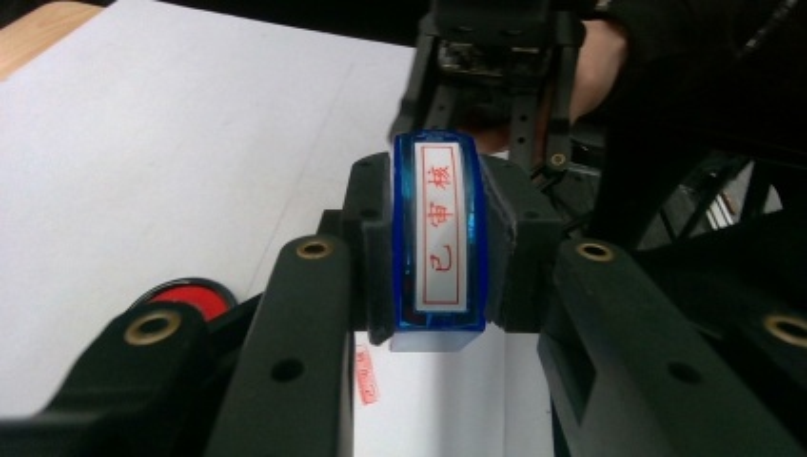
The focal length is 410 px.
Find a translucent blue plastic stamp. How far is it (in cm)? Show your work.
Position in the image: (438, 193)
Edges: (393, 240), (486, 240)
Span in the image = 486 − 393 = 93 px
True span ≈ 2.0 cm
Depth = focal length × true span ÷ span in the image = 410 × 2.0 ÷ 93 = 8.8 cm
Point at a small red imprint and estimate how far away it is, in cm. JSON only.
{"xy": [366, 376], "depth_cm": 24.5}
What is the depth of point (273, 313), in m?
0.063
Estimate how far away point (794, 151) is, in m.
0.334
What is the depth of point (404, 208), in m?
0.088
